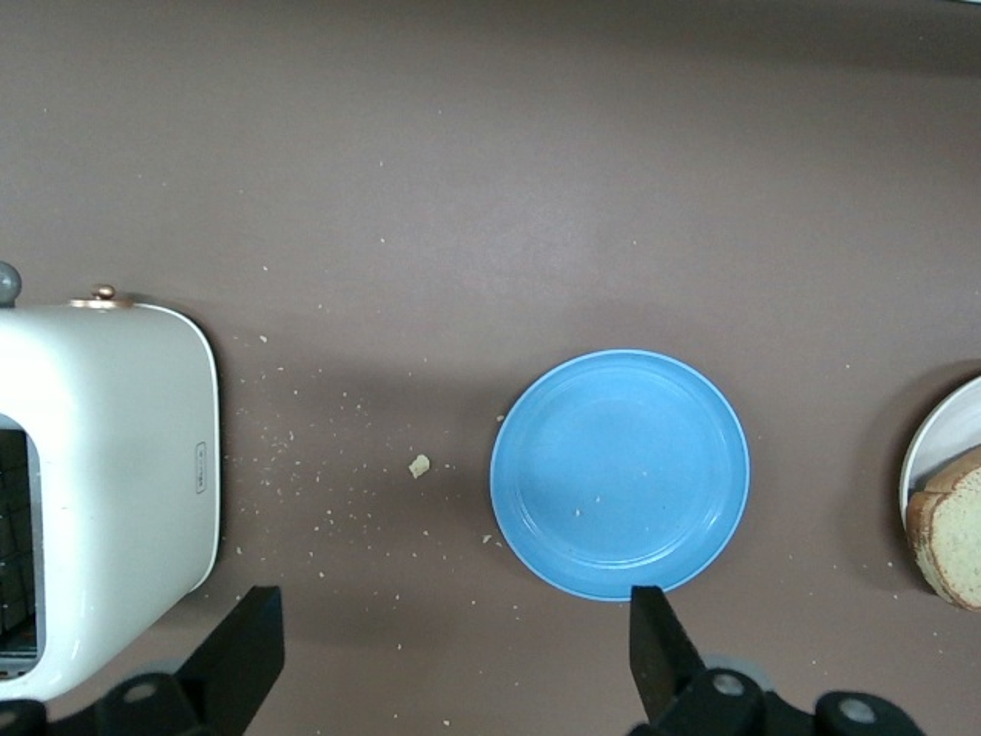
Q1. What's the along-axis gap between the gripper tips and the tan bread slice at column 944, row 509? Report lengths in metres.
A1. The tan bread slice at column 944, row 509: 0.271 metres.

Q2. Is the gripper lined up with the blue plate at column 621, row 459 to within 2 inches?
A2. no

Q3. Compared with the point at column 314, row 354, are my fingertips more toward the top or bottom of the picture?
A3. The fingertips are closer to the bottom edge than the point at column 314, row 354.

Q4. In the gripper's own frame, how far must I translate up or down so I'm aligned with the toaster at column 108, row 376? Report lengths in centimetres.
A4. It's 4.6 centimetres up in the gripper's frame.

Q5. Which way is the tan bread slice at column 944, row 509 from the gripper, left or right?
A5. I'd say right.

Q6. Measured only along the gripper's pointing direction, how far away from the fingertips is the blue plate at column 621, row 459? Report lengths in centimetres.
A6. The blue plate at column 621, row 459: 30.2 centimetres.

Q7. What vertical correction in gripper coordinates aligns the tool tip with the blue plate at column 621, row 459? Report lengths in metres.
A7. It's 0.031 metres down in the gripper's frame.

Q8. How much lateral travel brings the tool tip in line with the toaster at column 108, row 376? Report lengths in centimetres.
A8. 21.0 centimetres left, approximately.

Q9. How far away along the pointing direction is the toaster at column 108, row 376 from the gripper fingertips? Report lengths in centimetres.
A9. The toaster at column 108, row 376: 17.4 centimetres.

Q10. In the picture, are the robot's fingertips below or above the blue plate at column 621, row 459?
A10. In the picture, the robot's fingertips are below the blue plate at column 621, row 459.

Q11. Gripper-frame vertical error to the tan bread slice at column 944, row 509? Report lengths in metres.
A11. You'd move 0.063 metres down.

